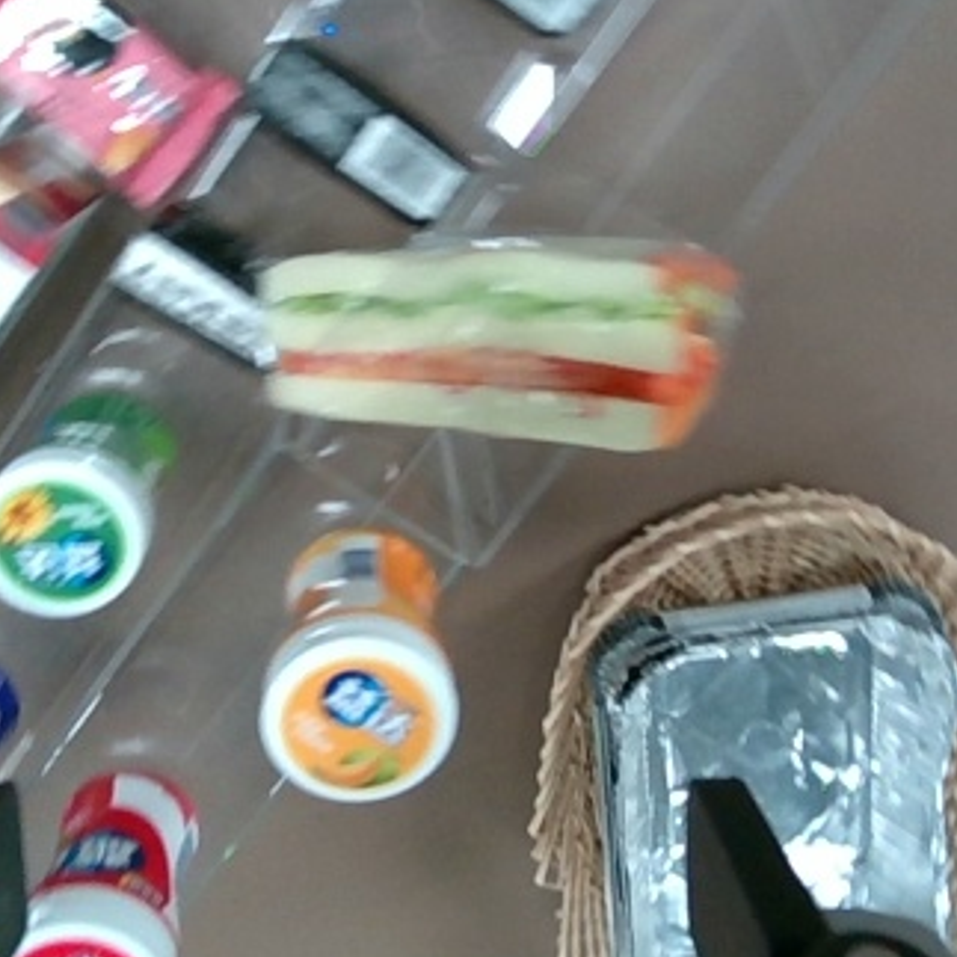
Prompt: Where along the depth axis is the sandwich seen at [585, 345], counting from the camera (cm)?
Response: 28.1 cm

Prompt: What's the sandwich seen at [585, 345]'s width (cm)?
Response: 5.1 cm

